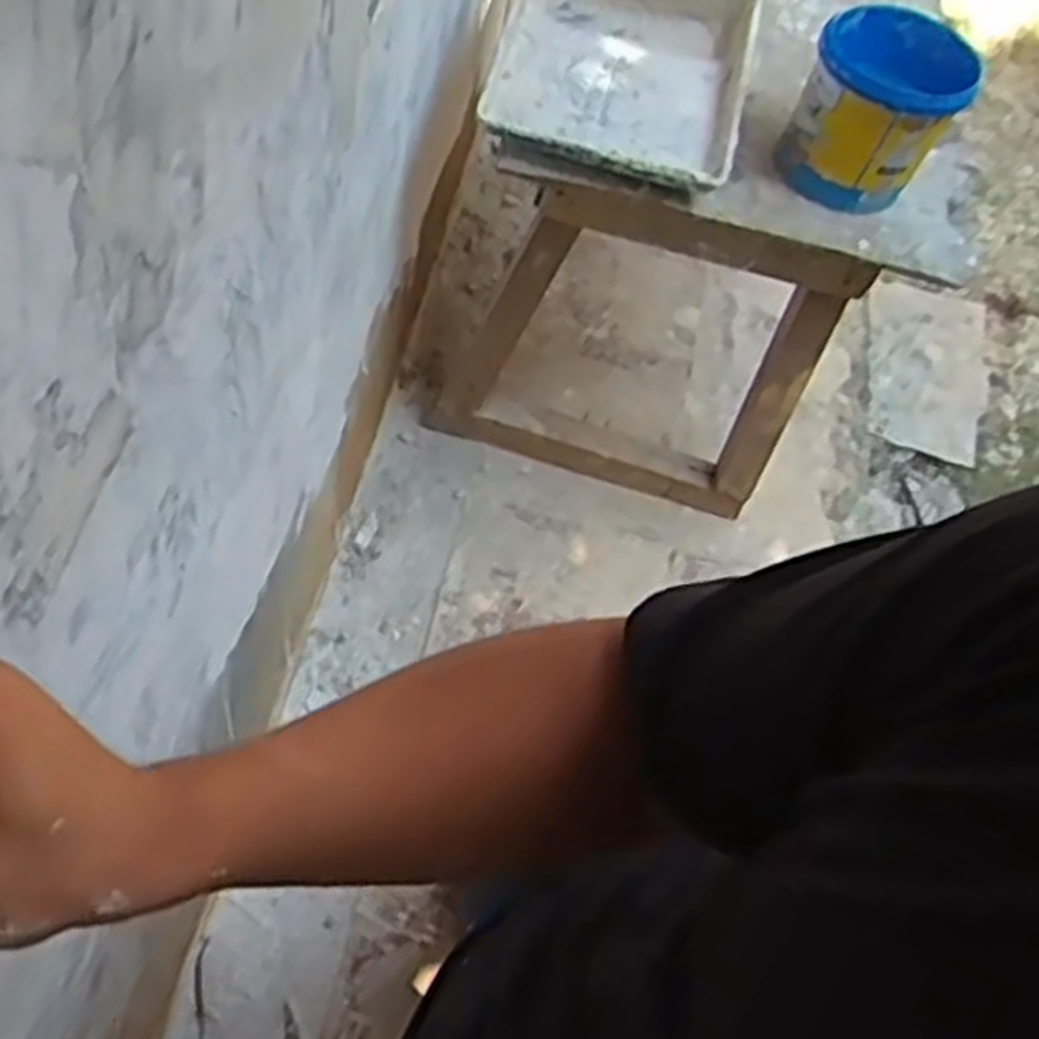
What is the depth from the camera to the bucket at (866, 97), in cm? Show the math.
Edge pixels: (919, 10), (842, 212)
Actual size across the view ~ 23.8 cm
Size in pixels = sqrt((919 - 842)**2 + (212 - 10)**2) = 216 px
Focal length ~ 1100 px
Distance = focal length * actual size / size in pixels = 1100 * 23.8 / 216 = 121.2 cm
